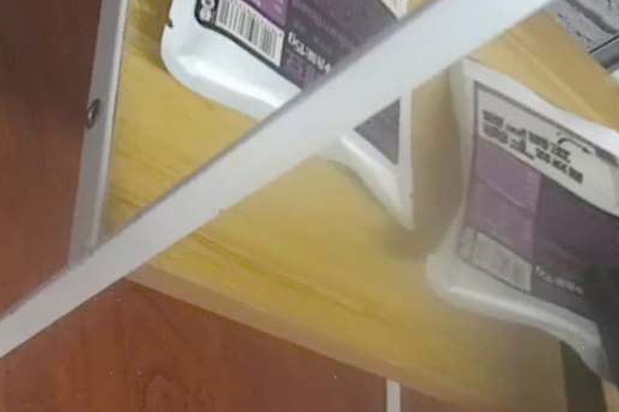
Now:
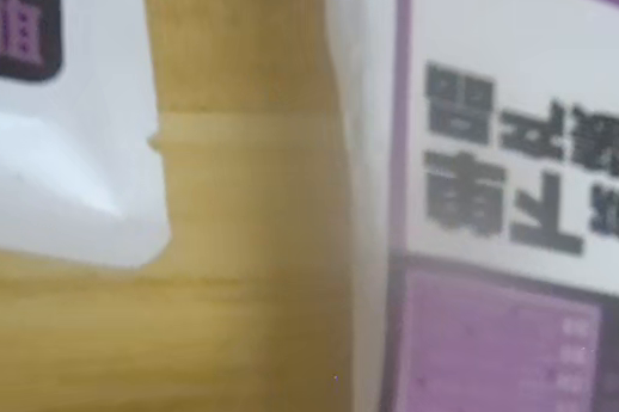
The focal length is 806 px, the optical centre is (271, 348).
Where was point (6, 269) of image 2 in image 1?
[378, 200]
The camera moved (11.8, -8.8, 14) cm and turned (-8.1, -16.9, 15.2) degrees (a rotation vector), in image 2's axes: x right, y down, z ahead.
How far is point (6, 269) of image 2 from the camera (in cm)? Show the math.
In image 1: (378, 200)
Lens distortion: small, but non-square pixels can throw off triangulation
Estimated depth ≈ 8.9 cm
